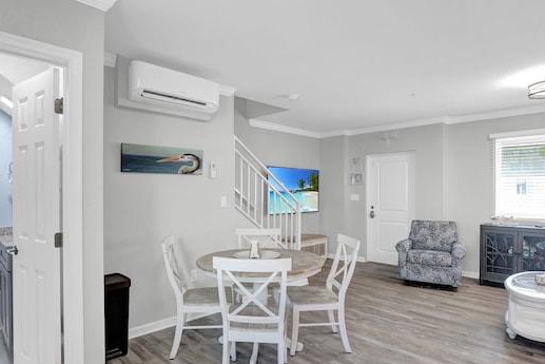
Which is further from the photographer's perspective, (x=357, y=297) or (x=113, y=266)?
(x=357, y=297)

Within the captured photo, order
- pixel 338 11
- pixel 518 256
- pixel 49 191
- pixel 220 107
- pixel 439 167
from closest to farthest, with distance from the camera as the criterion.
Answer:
pixel 49 191 < pixel 338 11 < pixel 220 107 < pixel 518 256 < pixel 439 167

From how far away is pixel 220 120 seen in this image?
382 centimetres

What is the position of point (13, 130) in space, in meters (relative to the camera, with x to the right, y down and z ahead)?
(-1.83, -0.36, 2.31)

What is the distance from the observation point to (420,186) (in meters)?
5.85

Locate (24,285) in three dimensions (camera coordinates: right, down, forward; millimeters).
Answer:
(-1640, 684, 2148)

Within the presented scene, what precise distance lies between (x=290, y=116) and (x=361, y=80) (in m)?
1.83

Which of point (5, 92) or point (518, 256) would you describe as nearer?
point (5, 92)

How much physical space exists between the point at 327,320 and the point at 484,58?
290cm

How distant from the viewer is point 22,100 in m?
2.23

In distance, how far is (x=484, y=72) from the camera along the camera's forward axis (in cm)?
357

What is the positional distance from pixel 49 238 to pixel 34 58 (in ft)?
3.38

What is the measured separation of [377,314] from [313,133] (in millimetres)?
3957

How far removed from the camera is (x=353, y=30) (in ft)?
8.66

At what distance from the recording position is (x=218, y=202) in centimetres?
377

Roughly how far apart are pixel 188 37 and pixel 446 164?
15.3 feet

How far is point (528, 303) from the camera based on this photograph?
304 centimetres

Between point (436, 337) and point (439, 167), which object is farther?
point (439, 167)

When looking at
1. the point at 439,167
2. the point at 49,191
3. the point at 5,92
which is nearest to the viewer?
the point at 49,191

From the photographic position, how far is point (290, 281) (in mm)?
2457

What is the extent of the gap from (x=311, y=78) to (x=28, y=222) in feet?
9.56

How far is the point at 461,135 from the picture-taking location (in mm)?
5587

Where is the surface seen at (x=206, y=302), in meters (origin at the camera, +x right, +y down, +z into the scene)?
(-0.53, 0.96, 2.66)
